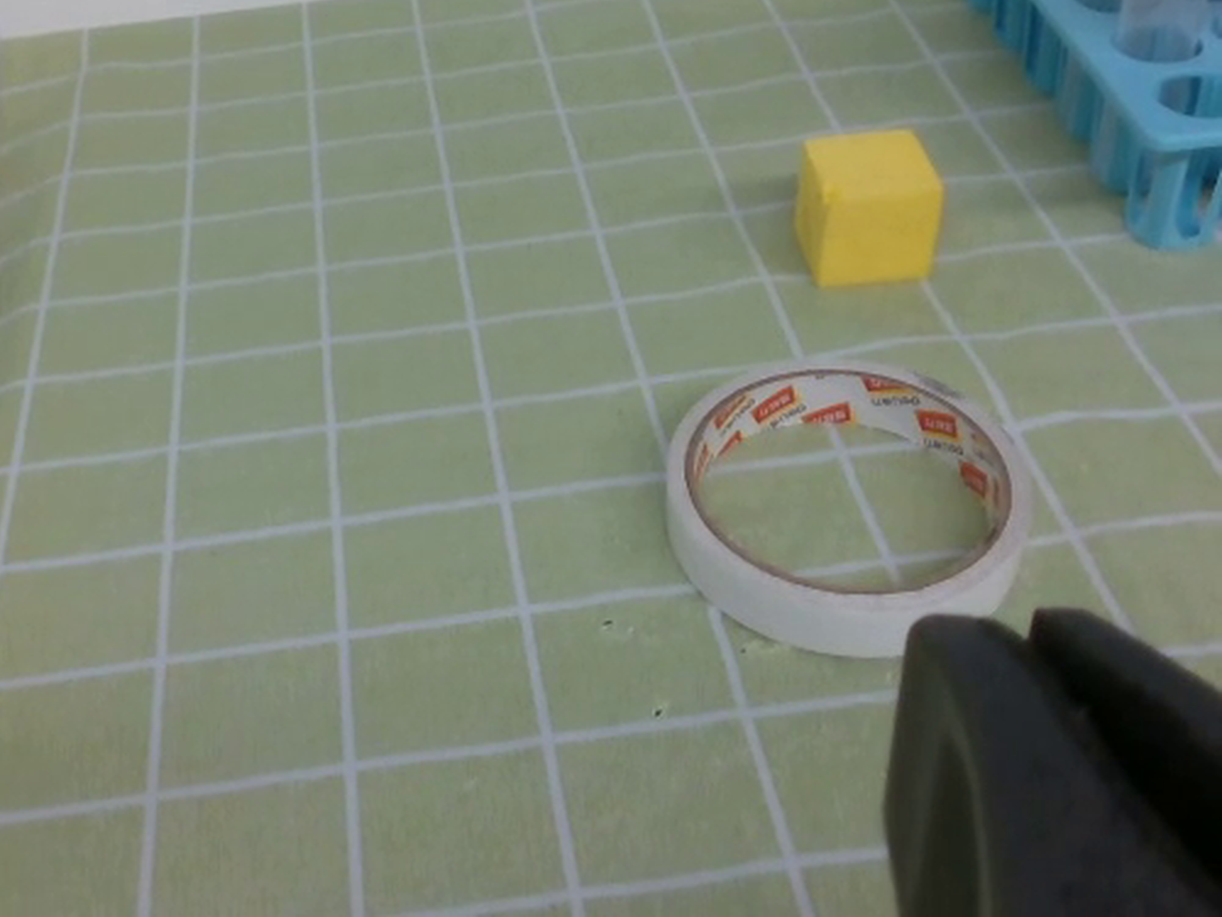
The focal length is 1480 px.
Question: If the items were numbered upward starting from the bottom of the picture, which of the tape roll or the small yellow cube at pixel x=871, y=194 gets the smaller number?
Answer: the tape roll

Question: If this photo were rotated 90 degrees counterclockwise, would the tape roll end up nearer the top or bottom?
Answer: top

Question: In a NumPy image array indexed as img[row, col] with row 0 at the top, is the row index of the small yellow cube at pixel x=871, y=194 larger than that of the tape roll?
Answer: no

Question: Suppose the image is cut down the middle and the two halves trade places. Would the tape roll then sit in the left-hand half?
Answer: yes

